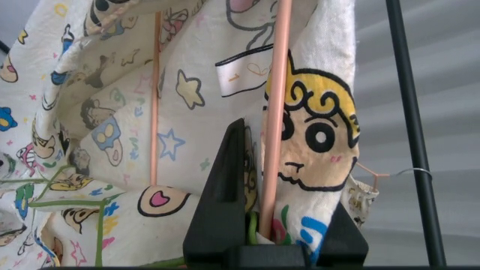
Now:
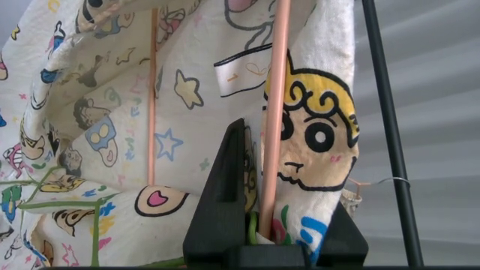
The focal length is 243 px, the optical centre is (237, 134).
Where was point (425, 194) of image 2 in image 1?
[448, 187]
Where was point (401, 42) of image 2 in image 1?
[424, 26]
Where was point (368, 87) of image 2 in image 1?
[387, 75]
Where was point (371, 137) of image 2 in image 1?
[390, 128]
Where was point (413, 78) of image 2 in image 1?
[437, 64]
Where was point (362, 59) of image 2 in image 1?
[381, 46]
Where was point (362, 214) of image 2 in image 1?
[379, 208]
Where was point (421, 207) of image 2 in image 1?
[444, 200]
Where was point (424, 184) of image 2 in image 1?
[448, 176]
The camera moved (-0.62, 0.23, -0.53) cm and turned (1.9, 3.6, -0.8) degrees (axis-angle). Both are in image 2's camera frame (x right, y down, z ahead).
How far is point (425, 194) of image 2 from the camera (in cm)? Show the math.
Same point in image 1: (448, 187)
Lens distortion: too large to triangulate
Depth ≈ 91.5 cm
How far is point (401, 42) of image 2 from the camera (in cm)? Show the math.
Same point in image 1: (424, 26)
Lens distortion: too large to triangulate
Depth ≈ 105.2 cm
